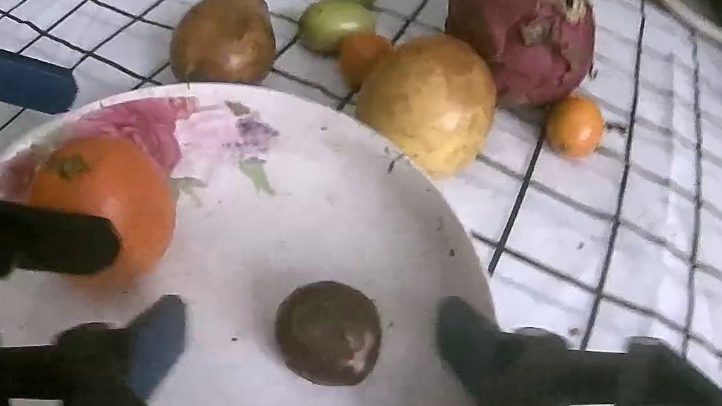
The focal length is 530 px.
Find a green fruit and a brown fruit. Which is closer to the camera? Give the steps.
Green fruit: at (325, 22), depth ≈ 25.6 cm
Brown fruit: at (223, 41), depth ≈ 22.4 cm
Depths: 22.4 < 25.6
Answer: brown fruit
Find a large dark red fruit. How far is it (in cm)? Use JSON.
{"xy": [517, 10], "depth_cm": 20.5}
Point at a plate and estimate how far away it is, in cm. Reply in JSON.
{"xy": [294, 194], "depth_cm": 20.3}
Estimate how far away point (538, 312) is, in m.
0.183
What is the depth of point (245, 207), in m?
0.202
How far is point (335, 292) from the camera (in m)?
0.163
